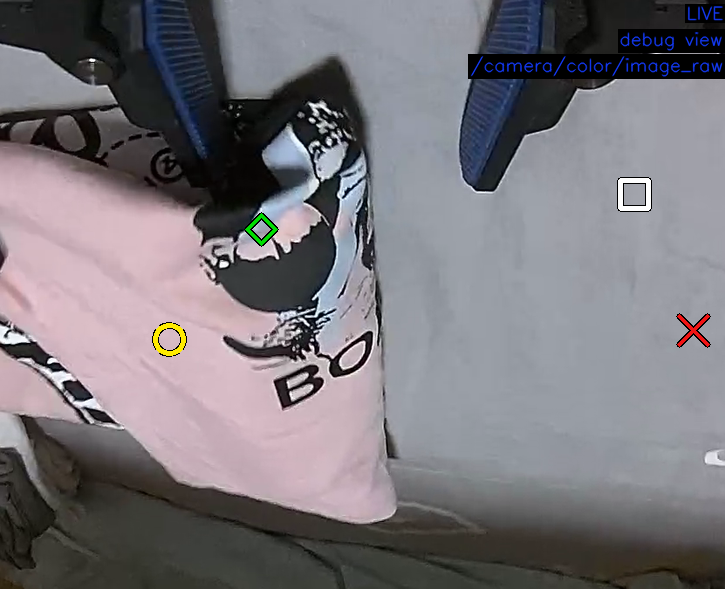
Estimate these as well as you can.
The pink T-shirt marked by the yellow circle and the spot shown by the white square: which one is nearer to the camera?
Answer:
The spot shown by the white square.
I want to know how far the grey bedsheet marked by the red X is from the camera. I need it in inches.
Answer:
5.4 inches.
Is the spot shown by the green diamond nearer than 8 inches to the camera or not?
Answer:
Yes.
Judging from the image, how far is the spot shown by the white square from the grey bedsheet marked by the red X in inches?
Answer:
2.2 inches.
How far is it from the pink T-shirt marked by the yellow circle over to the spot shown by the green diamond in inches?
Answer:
2.4 inches.
